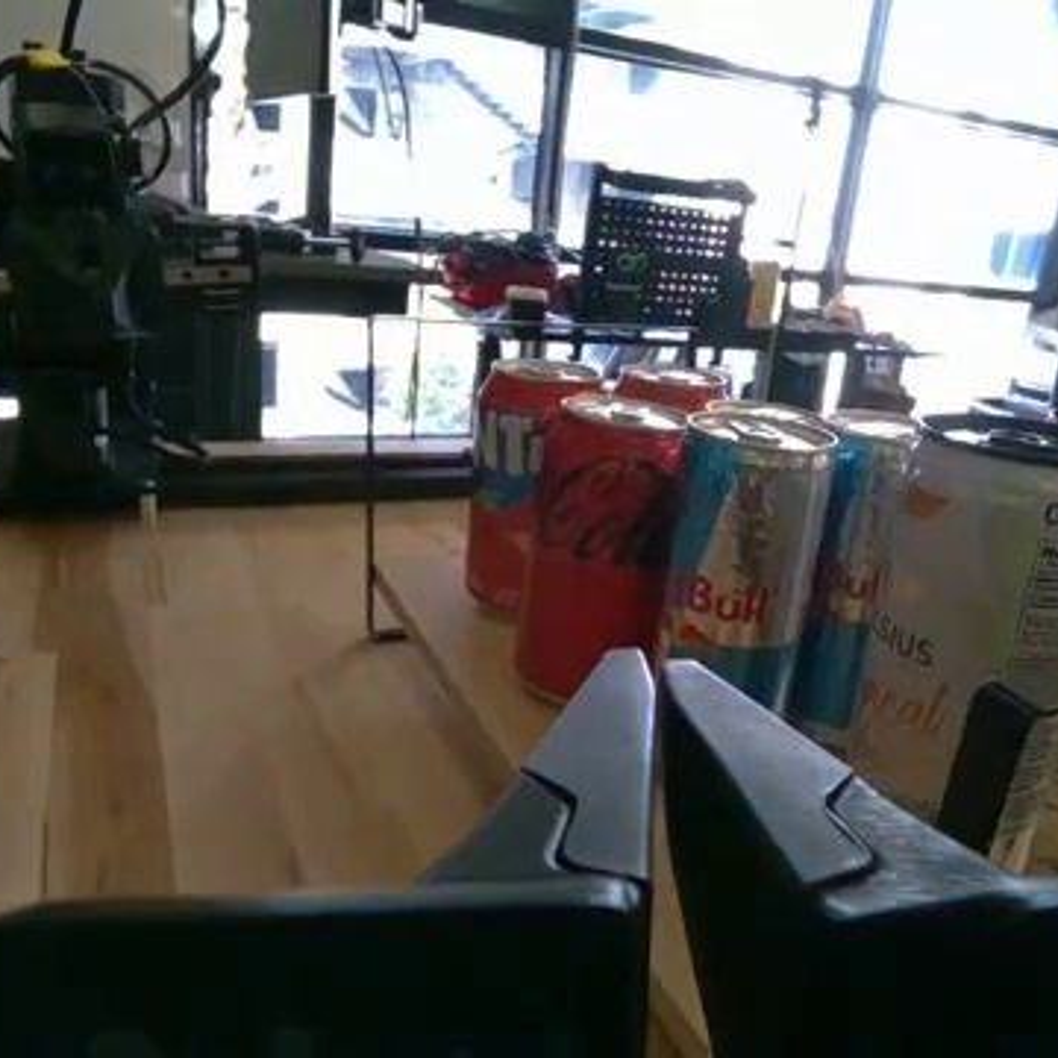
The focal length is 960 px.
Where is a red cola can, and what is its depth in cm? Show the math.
Position in the image: (524, 386)
Endpoints: (467, 588), (549, 361)
Apparent size = √((549 − 467)² + (588 − 361)²) = 241 px
Real size ≈ 12.3 cm
Depth = focal length × real size / apparent size = 960 × 12.3 / 241 = 49.0 cm
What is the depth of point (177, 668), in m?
0.491
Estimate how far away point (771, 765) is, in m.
0.076
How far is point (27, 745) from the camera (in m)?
0.414
